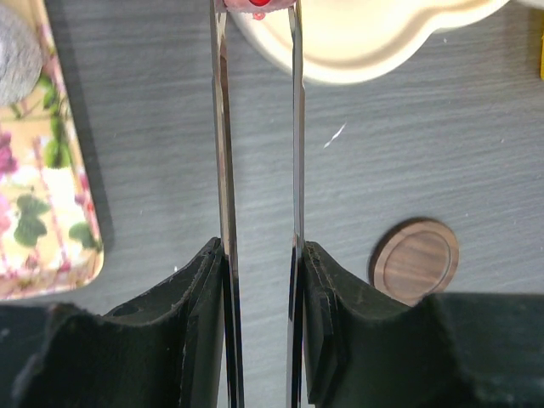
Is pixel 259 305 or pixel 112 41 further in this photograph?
pixel 259 305

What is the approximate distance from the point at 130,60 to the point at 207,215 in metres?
0.115

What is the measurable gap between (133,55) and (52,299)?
18.2cm

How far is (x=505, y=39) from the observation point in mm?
267

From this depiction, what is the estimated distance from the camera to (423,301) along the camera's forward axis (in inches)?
1.39

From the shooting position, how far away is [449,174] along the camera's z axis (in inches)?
11.46

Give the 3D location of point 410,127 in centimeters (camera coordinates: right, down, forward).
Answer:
(11.2, -6.3, 27.0)

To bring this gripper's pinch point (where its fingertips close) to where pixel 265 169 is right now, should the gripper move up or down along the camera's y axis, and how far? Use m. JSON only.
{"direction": "up", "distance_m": 0.045}

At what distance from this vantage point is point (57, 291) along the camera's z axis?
223 mm

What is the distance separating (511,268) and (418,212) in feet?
0.456

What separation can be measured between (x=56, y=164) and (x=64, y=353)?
0.223 meters

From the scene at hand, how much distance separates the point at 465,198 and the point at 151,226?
27.2 cm

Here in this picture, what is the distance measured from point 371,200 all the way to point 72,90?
0.231 m

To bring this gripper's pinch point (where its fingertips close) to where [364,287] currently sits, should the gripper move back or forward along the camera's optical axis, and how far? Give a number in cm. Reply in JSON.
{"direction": "back", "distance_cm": 6.0}

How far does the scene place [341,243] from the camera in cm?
28.5

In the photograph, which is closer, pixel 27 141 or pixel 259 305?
pixel 27 141

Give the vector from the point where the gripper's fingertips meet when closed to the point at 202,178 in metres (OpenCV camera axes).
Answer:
(-0.047, -0.038, 0.093)

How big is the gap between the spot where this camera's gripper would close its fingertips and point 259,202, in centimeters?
11.0

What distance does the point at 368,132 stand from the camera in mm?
262

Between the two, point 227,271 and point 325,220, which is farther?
point 325,220

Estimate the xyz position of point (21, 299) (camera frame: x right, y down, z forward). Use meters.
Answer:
(-0.179, 0.067, 0.236)

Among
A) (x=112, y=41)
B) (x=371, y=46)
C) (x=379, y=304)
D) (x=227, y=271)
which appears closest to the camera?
(x=379, y=304)

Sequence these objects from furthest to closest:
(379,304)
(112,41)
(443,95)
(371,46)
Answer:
(443,95), (371,46), (112,41), (379,304)

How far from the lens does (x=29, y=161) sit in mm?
209

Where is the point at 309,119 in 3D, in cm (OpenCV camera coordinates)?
(2.8, -6.4, 24.8)

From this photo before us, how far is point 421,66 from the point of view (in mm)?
257

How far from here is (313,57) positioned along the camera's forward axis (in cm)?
22.4
